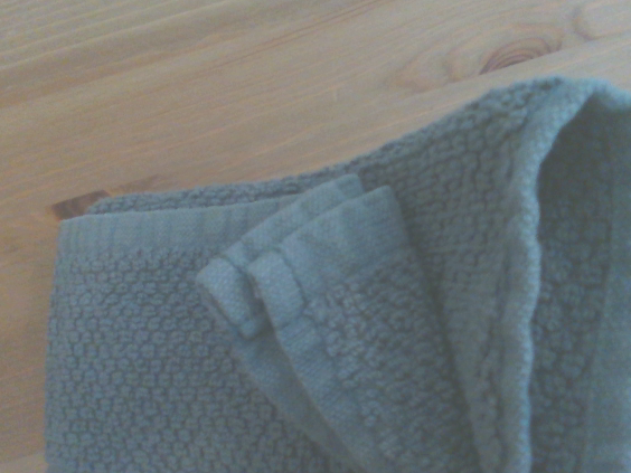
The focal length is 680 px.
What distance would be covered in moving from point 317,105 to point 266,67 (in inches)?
1.07

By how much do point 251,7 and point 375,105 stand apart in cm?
6.9

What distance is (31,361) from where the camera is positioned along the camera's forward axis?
265mm

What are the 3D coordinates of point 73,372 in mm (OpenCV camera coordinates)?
(-81, 46, 230)

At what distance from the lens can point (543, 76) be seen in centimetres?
27.4

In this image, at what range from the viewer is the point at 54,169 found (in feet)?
0.921

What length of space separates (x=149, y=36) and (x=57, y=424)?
160mm

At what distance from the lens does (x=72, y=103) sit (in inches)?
11.25

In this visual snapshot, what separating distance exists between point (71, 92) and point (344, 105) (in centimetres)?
11.4

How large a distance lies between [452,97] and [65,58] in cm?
16.3

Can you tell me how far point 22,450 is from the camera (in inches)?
10.20

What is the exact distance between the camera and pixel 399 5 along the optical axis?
28.4cm

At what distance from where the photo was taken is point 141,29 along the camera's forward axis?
0.952 ft

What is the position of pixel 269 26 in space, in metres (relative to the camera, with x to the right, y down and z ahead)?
(-0.020, -0.089, 0.287)

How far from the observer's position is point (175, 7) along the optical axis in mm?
291

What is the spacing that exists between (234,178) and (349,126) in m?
0.051

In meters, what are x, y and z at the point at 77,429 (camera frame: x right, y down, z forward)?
(-0.078, 0.064, 0.226)

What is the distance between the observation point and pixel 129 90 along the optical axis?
285 millimetres
